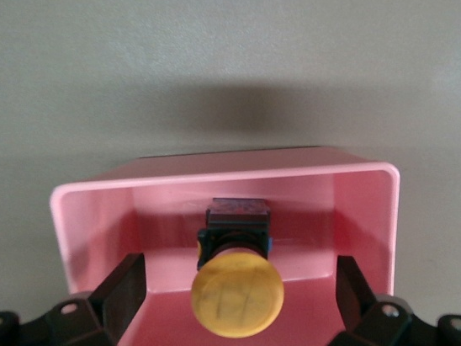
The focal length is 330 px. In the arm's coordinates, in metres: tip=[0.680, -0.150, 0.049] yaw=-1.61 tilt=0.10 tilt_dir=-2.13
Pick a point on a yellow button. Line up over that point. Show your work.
Yellow button: pixel (238, 287)
Going straight down, the gripper lands at: (244, 263)
Error right in the image ≈ -0.003 m
Error up in the image ≈ 0.009 m (measured parallel to the ground, though from here the point appears below the landing spot)
Image right, in the arm's axes = (cos(yaw), sin(yaw)) = (cos(-1.61), sin(-1.61)) = (-0.039, -0.999)
Image up, in the arm's axes = (-sin(yaw), cos(yaw)) = (0.999, -0.039)
Move = error right × image right + error up × image up = -0.003 × (-0.039, -0.999) + 0.009 × (0.999, -0.039) = (0.009, 0.003) m
New position = tip + move = (0.680, -0.150) + (0.009, 0.003) = (0.689, -0.147) m
Length of the move = √(0.009² + 0.003²) = 0.009 m
Lined up before the move (within 0.02 m)? 0.009 < 0.02, so yes
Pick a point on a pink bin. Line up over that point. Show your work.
Pink bin: pixel (331, 199)
Going straight down, the gripper lands at: (244, 263)
Error right in the image ≈ 0.059 m
Error up in the image ≈ 0.015 m
Image right, in the arm's axes = (cos(yaw), sin(yaw)) = (cos(-1.61), sin(-1.61)) = (-0.039, -0.999)
Image up, in the arm's axes = (-sin(yaw), cos(yaw)) = (0.999, -0.039)
Move = error right × image right + error up × image up = 0.059 × (-0.039, -0.999) + 0.015 × (0.999, -0.039) = (0.013, -0.060) m
New position = tip + move = (0.680, -0.150) + (0.013, -0.060) = (0.693, -0.210) m
Length of the move = √(0.013² + (-0.060)²) = 0.061 m
Lined up before the move (within 0.02 m)? 0.061 ≥ 0.02, so no
